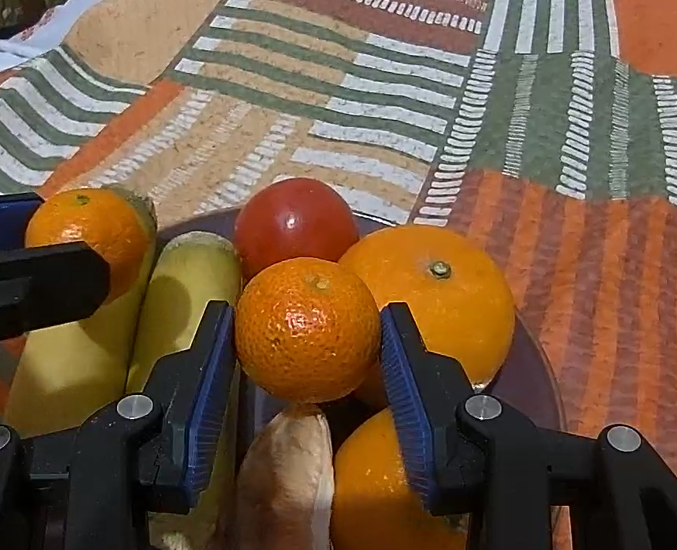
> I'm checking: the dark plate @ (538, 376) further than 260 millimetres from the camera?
No.
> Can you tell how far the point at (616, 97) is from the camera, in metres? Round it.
Around 0.25 metres.
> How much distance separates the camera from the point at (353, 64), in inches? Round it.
Around 12 inches.
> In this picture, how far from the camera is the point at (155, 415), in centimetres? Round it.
Around 8 centimetres.
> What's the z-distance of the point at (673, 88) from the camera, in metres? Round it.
Around 0.24 metres.
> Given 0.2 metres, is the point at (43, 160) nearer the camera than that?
No.
